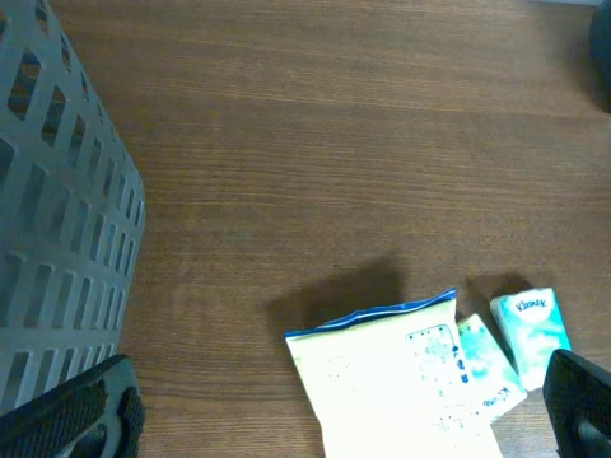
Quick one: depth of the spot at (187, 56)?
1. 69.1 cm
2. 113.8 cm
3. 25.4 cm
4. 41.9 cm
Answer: 4
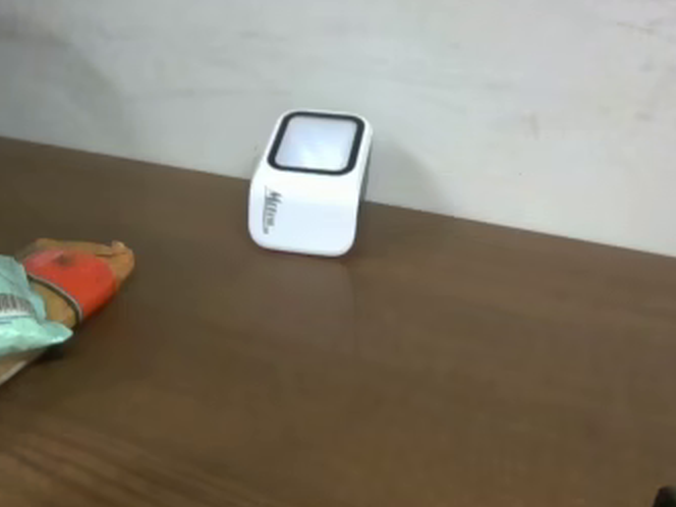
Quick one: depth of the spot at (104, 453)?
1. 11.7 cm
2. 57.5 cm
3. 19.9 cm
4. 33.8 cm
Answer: 4
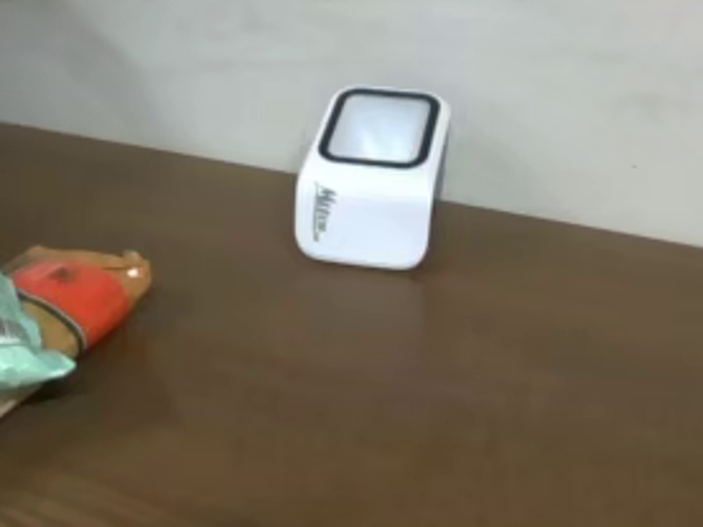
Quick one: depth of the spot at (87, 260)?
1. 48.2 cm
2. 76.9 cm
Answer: 1
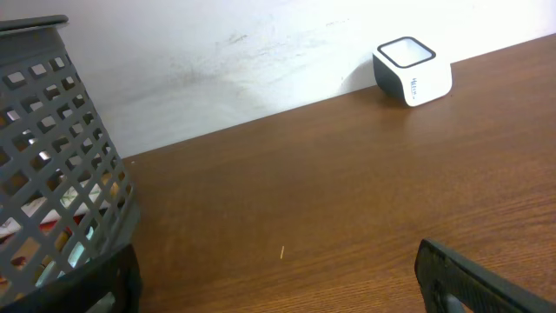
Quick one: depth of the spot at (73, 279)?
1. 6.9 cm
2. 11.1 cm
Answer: 1
